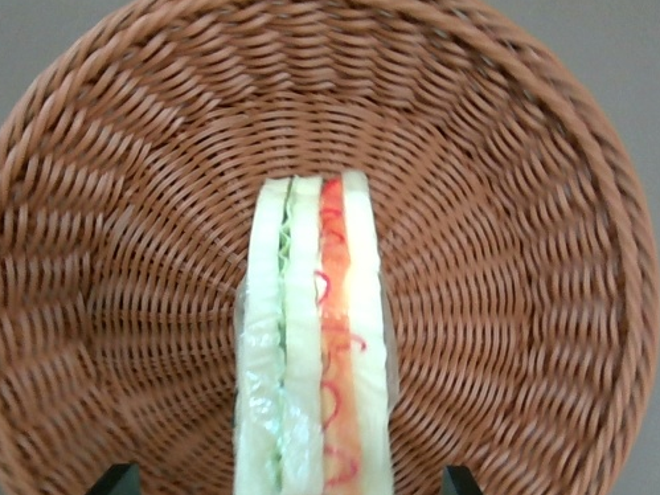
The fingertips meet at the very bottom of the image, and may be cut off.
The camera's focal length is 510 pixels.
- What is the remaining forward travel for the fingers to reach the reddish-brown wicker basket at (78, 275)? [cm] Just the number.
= 9.1
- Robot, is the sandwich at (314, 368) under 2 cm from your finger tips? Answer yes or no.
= No.
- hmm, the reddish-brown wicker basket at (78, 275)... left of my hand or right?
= left
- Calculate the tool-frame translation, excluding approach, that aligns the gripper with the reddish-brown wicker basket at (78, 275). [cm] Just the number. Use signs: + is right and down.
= (-10.9, -5.4)
